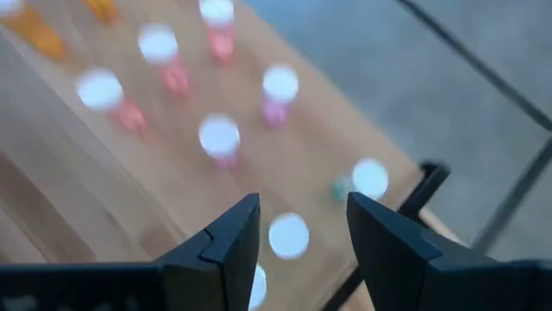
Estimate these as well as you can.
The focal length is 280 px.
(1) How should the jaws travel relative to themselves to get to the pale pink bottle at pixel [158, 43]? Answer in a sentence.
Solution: Head 4.0 inches left, 2.4 inches up and 5.0 inches forward.
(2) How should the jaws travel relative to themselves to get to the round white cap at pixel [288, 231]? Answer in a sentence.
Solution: Head 0.2 inches left, 2.2 inches down and 2.3 inches forward.
